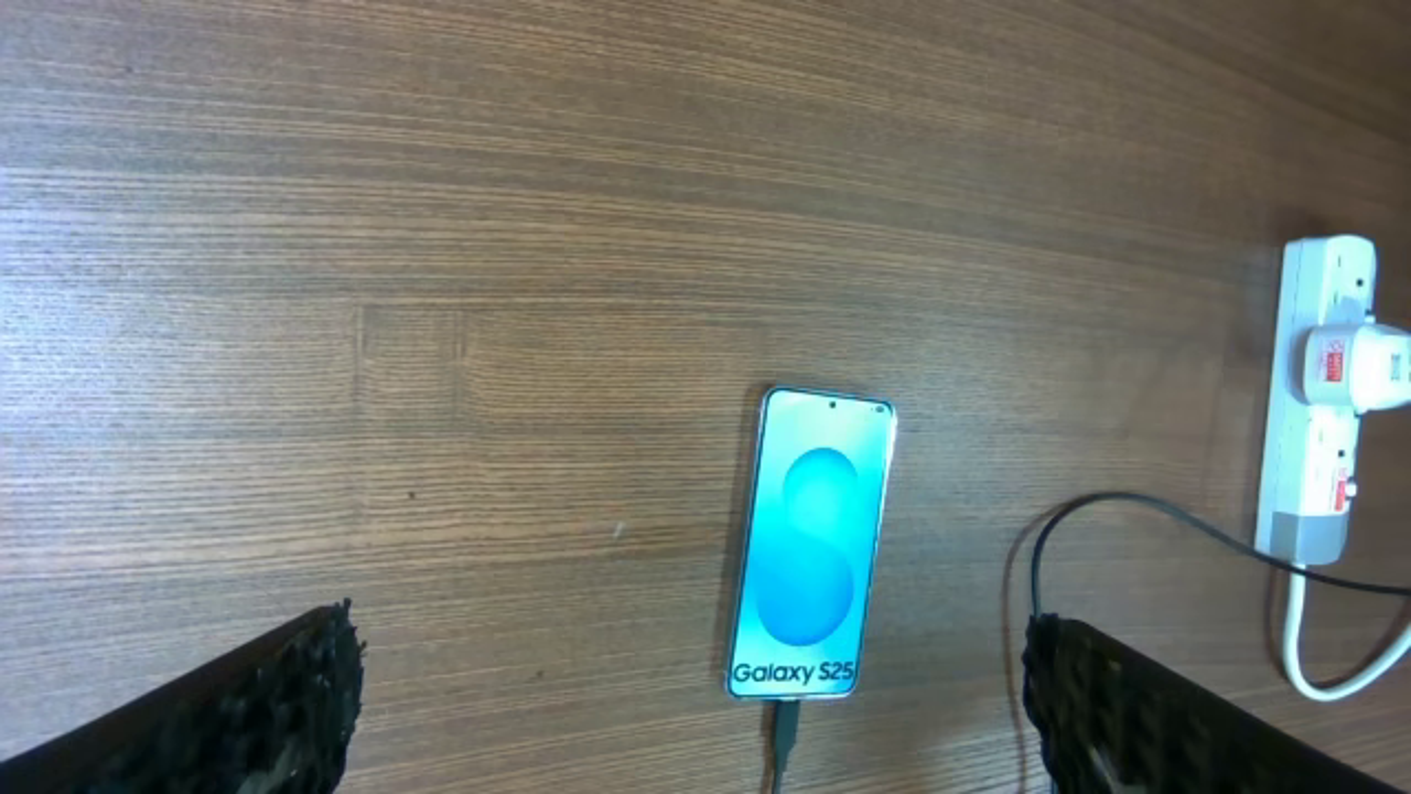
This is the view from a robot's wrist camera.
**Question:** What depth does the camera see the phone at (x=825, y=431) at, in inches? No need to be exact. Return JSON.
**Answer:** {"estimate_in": 13}

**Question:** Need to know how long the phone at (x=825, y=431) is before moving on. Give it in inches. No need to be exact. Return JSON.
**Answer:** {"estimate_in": 6}

